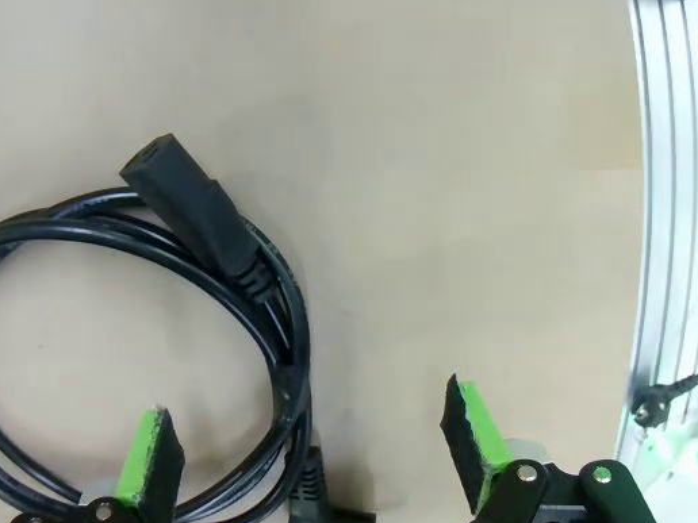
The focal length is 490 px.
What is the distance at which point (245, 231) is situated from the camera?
146 millimetres

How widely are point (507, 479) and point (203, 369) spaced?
4.68 inches

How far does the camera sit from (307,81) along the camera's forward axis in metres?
0.157

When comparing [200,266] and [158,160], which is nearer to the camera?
[158,160]

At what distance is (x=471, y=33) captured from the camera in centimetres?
16.1

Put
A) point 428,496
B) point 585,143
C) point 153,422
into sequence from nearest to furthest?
point 153,422 → point 585,143 → point 428,496

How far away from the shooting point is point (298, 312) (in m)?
0.159

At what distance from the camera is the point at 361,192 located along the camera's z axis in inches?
6.62

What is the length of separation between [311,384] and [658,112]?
350mm

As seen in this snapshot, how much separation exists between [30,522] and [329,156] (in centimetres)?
13.9

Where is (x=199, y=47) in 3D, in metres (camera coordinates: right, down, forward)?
(-0.049, -0.072, 0.149)

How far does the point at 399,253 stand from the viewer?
0.175m

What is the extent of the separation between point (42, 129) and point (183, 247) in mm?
70

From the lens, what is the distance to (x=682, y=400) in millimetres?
394

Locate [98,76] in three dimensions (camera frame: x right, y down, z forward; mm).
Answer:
(-85, -65, 145)

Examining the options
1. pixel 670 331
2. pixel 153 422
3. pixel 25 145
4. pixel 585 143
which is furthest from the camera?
pixel 670 331

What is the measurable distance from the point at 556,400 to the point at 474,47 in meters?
0.152

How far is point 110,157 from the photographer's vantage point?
152 mm

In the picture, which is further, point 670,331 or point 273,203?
point 670,331

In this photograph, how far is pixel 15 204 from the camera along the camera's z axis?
0.488ft

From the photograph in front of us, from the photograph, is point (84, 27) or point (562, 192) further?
point (562, 192)

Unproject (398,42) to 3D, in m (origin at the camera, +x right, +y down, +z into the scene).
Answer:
(0.018, -0.076, 0.158)

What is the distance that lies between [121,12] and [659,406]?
0.460 metres
